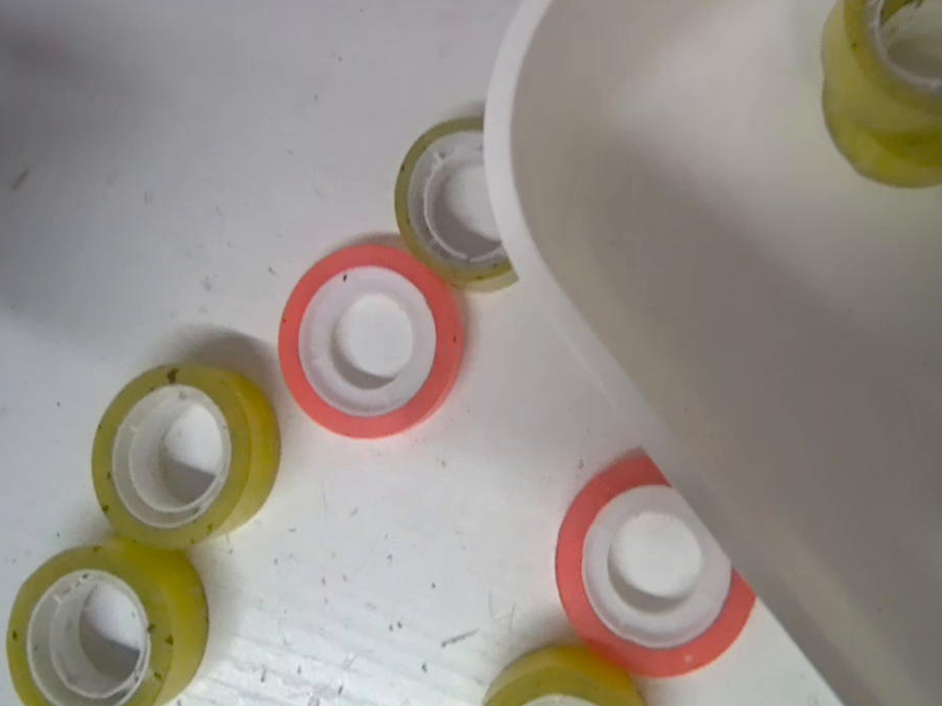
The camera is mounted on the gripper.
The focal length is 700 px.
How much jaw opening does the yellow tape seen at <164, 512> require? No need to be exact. To fit around the yellow tape seen at <164, 512>, the fingers should spread 5 centimeters.
